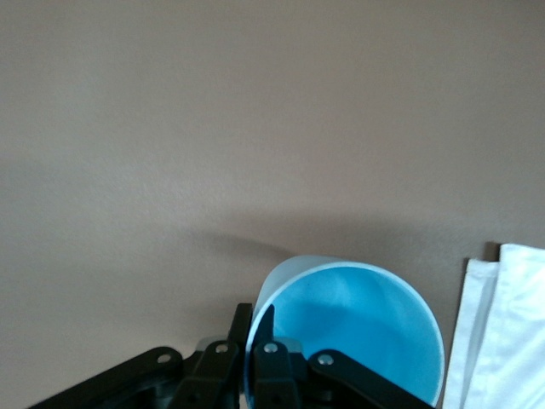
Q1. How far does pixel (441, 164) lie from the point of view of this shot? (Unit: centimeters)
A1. 23.4

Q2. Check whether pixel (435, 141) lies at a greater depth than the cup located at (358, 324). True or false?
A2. True.

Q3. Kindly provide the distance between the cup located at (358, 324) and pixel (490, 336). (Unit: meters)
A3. 0.106

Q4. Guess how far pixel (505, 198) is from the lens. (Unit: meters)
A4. 0.234

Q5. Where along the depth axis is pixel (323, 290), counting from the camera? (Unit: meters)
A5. 0.208

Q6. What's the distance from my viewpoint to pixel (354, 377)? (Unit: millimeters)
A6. 101

